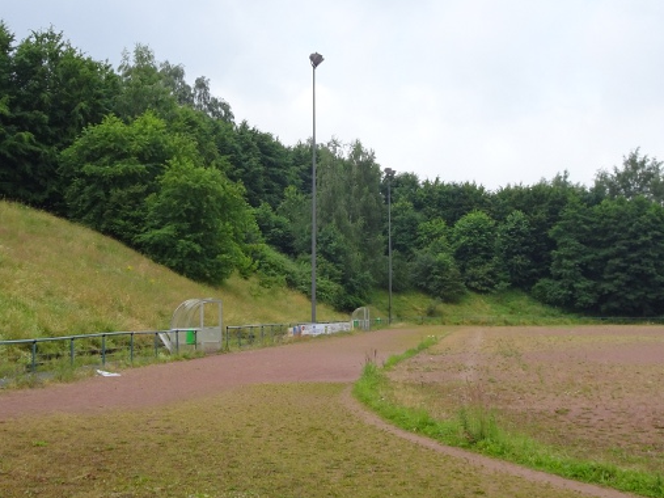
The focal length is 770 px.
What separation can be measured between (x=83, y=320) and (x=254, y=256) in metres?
35.3

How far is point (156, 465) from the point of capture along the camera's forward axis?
789 cm

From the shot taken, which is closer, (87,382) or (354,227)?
(87,382)

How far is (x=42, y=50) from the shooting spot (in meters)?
55.9

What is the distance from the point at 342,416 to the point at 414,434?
180 cm

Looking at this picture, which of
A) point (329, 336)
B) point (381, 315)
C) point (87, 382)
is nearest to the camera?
point (87, 382)

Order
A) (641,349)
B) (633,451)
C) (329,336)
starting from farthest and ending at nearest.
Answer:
(329,336) → (641,349) → (633,451)

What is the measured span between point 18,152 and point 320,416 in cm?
4549

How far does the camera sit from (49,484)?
22.7 ft

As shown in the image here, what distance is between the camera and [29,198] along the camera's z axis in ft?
171

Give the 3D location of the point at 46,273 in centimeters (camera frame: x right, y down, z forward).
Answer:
(-1250, 106, 3318)

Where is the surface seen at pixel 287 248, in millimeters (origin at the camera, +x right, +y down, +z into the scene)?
(-4517, -67, 77222)

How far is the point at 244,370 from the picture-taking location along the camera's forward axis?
21287mm

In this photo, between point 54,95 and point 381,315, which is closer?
point 54,95

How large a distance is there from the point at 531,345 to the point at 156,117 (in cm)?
3412

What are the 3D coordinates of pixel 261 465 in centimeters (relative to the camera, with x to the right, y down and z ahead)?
(-75, 228, 807)

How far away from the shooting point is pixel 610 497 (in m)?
7.36

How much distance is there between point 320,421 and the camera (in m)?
11.6

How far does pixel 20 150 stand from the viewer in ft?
168

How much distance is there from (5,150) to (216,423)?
44.7 metres

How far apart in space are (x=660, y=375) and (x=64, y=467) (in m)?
16.6

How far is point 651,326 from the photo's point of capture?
68.6m
